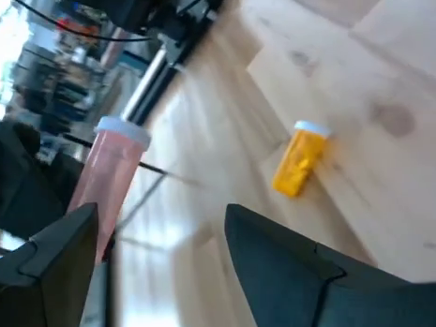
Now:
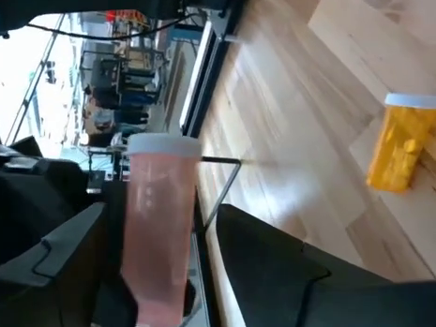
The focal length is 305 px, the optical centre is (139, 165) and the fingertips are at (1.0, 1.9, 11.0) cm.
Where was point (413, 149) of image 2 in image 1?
[306, 166]
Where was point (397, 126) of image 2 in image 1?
[297, 148]
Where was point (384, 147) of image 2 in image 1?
[287, 161]
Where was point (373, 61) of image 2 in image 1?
[289, 103]
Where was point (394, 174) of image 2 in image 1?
[291, 182]
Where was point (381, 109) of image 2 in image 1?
[288, 137]
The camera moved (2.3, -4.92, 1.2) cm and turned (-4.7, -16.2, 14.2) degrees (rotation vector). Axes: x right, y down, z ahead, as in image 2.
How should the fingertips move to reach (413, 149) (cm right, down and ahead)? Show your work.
In image 1: (306, 166)
Lens distortion: small
With the camera's turn undone = (306, 166) rotated by (4.7, 16.2, -14.2) degrees = (435, 75)
Disparity in y = 75 − 149 = -74 px
Pixels from centre = 75 − 165 = -90 px
Depth = (focal length × move down − pixels from centre × move ahead) ÷ disparity = (305 × (-4.92) − (-90) × 1.2) ÷ (-74) = (-1500.6 − (-108)) ÷ (-74) = -1392.6 ÷ (-74) = 18.8 cm
Right of the camera ≈ 17.2 cm
Down from the camera ≈ -1.0 cm
From the fingertips = (right, down, depth) − fingertips = (17.2, -1.0, 18.8) − (1.0, 1.9, 11.0) = (16.2, -2.9, 7.8) cm
Between the fingers? no
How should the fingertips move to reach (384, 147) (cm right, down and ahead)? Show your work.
In image 1: (287, 161)
Lens distortion: small
With the camera's turn undone = (287, 161) rotated by (4.7, 16.2, -14.2) degrees = (405, 76)
Disparity in y = 76 − 147 = -71 px
Pixels from centre = 76 − 165 = -89 px
Depth = (focal length × move down − pixels from centre × move ahead) ÷ disparity = (305 × (-4.92) − (-89) × 1.2) ÷ (-71) = (-1500.6 − (-106.8)) ÷ (-71) = -1393.8 ÷ (-71) = 19.6 cm
Right of the camera ≈ 16.0 cm
Down from the camera ≈ -1.2 cm
From the fingertips = (right, down, depth) − fingertips = (16.0, -1.2, 19.6) − (1.0, 1.9, 11.0) = (15.0, -3.1, 8.6) cm
Between the fingers? no
